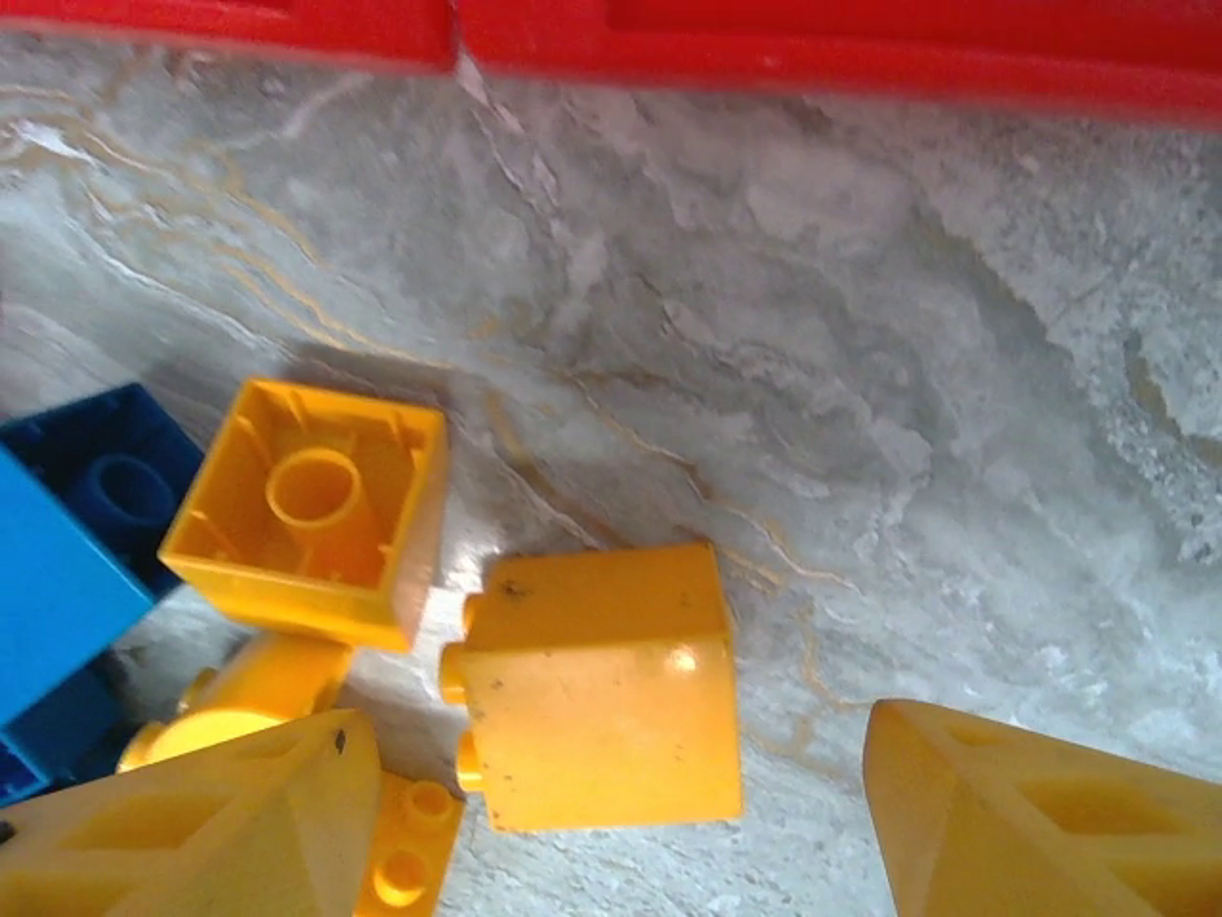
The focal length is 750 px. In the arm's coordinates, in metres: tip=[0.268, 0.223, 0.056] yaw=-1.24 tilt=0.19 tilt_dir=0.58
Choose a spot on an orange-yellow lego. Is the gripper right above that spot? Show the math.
Orange-yellow lego: pixel (596, 681)
Going straight down, the gripper lands at: (625, 690)
Gap right in the picture ≈ -0.004 m
Gap up in the picture ≈ 0.001 m
Picture right, in the arm's axes = (cos(yaw), sin(yaw)) = (cos(-1.24), sin(-1.24)) = (0.325, -0.946)
Picture up, in the arm's axes = (-sin(yaw), cos(yaw)) = (0.946, 0.325)
Move = gap right × picture right + gap up × picture up = -0.004 × (0.325, -0.946) + 0.001 × (0.946, 0.325) = (0.000, 0.004) m
Goal = tip + move = (0.268, 0.223) + (0.000, 0.004) = (0.268, 0.227) m
Length of the move = √(0.000² + 0.004²) = 0.004 m
Lined up (within 0.02 m)? 0.004 < 0.02, so yes
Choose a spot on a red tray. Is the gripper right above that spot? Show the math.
Red tray: pixel (820, 48)
Going straight down, the gripper lands at: (625, 690)
Gap right in the picture ≈ 0.022 m
Gap up in the picture ≈ 0.079 m
Picture right, in the arm's axes = (cos(yaw), sin(yaw)) = (cos(-1.24), sin(-1.24)) = (0.325, -0.946)
Picture up, in the arm's axes = (-sin(yaw), cos(yaw)) = (0.946, 0.325)
Move = gap right × picture right + gap up × picture up = 0.022 × (0.325, -0.946) + 0.079 × (0.946, 0.325) = (0.082, 0.005) m
Goal = tip + move = (0.268, 0.223) + (0.082, 0.005) = (0.350, 0.228) m
Length of the move = √(0.082² + 0.005²) = 0.082 m
Lined up (within 0.02 m)? 0.082 ≥ 0.02, so no
